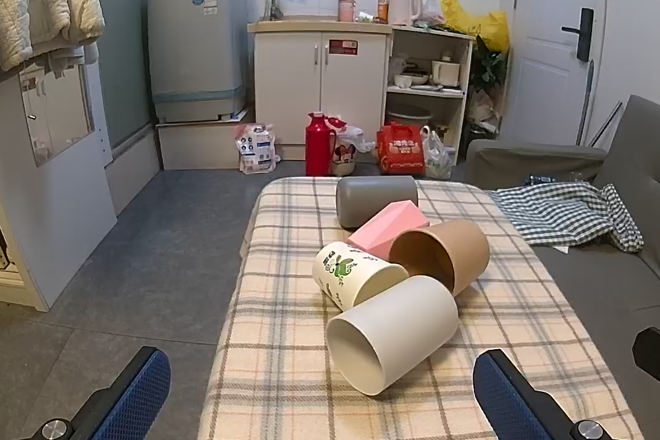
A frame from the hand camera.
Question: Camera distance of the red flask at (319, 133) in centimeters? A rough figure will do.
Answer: About 168 centimeters.

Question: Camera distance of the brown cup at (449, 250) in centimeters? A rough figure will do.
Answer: About 33 centimeters.

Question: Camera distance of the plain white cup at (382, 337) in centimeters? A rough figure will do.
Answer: About 26 centimeters.

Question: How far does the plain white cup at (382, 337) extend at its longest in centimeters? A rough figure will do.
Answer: About 12 centimeters.

